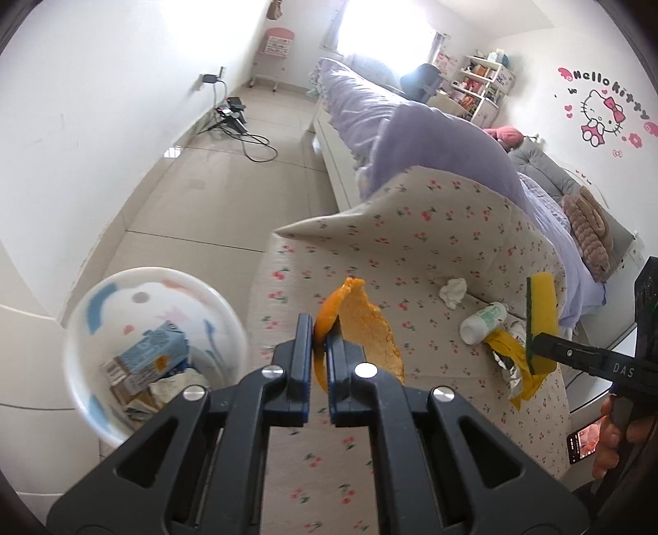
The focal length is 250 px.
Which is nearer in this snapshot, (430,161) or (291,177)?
(430,161)

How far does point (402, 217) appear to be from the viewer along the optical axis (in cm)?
27.1

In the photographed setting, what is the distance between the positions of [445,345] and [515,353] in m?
0.124

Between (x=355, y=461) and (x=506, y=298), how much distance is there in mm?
340

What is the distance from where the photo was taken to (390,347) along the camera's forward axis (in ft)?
0.415

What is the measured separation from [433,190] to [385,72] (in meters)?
2.600

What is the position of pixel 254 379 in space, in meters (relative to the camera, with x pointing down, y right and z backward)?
(0.038, -0.020, -0.072)

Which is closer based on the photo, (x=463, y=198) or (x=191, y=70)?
(x=463, y=198)

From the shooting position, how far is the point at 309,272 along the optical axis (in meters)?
0.276

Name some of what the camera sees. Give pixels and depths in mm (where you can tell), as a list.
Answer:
- phone [584, 444]
- orange peel [362, 329]: 133 mm
- crumpled tissue [452, 292]: 316 mm
- blue carton [151, 350]
- white trash bin [102, 407]

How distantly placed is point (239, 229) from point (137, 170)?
0.387 metres

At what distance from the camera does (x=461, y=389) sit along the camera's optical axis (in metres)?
0.230

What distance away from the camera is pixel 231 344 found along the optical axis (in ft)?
0.720

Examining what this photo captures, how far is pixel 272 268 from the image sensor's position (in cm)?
26.5

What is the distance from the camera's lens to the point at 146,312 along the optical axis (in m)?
0.250

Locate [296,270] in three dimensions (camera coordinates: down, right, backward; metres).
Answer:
(0.012, -0.023, -0.270)

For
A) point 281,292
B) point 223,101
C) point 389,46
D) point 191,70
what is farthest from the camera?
point 389,46

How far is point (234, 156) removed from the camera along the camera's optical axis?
1036 millimetres
